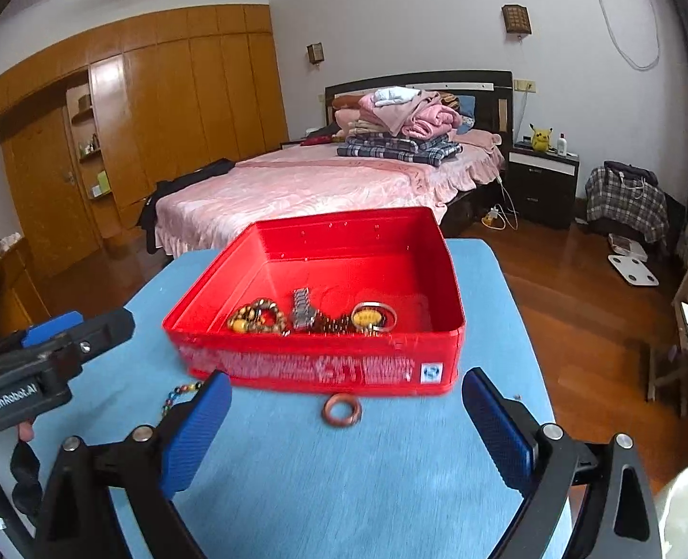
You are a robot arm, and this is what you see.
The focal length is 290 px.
Input: The surface at (274, 46) further away than the surface at (460, 414)?
Output: yes
Input: Is the gap between the camera and the surface at (161, 198) smaller than 1 m?
Output: no
Input: I want to know how far the surface at (152, 171) is from the surface at (460, 414). (Unit: m)
Output: Around 3.31 m, point to point.
